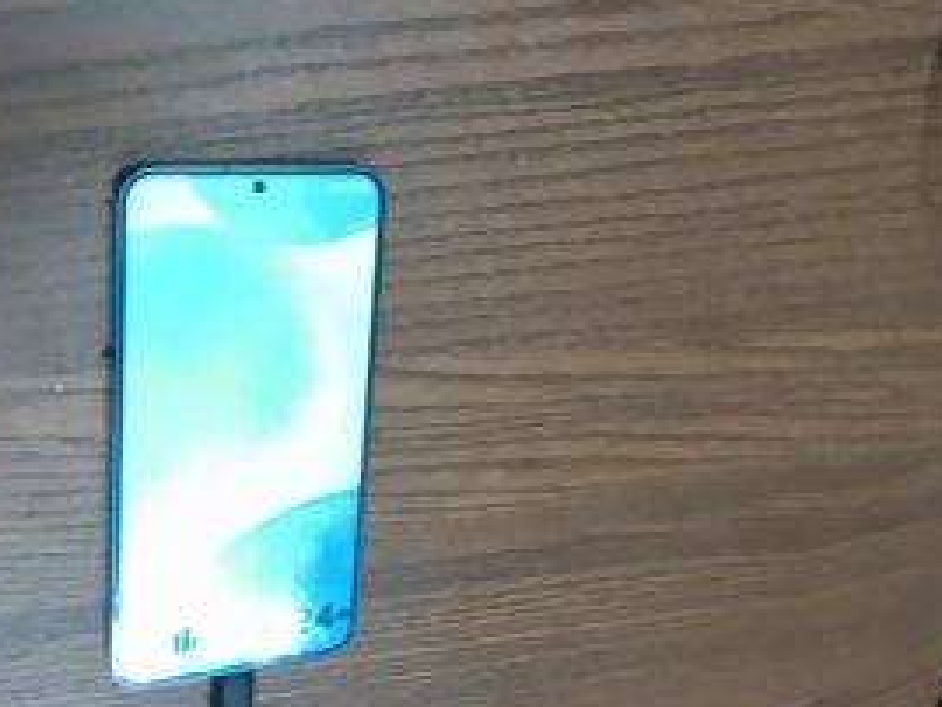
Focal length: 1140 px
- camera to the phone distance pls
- Its depth is about 31.8 centimetres.
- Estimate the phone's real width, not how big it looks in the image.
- About 7.5 centimetres across.
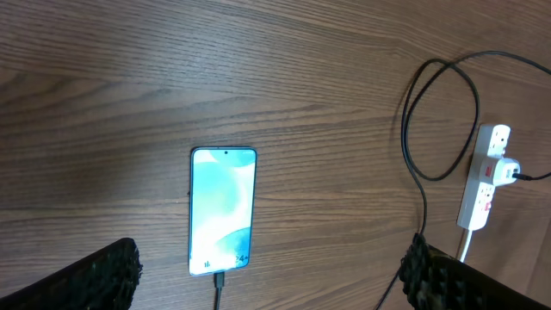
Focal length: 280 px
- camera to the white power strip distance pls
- Its depth is about 49.7 centimetres.
